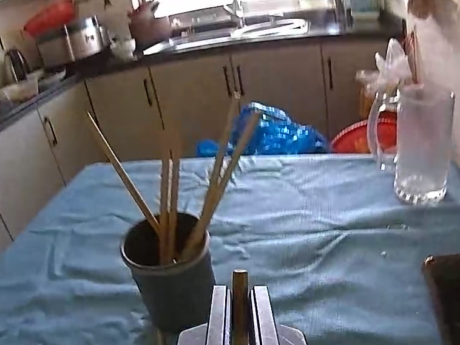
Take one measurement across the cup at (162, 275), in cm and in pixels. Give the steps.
Actual span ≈ 7.2 cm
Endpoints: (134, 279), (212, 270)
Apparent span = √((212 − 134)² + (279 − 270)²) = 79 px
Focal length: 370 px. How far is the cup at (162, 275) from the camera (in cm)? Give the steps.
Distance from the camera = focal length × actual span ÷ apparent span = 370 × 7.2 ÷ 79 = 33.7 cm
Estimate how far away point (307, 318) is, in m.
0.355
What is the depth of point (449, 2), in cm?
70.5
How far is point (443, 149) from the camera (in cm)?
43.5
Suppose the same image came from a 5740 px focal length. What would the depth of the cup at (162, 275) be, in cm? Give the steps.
Distance from the camera = focal length × actual span ÷ apparent span = 5740 × 7.2 ÷ 79 = 523.1 cm
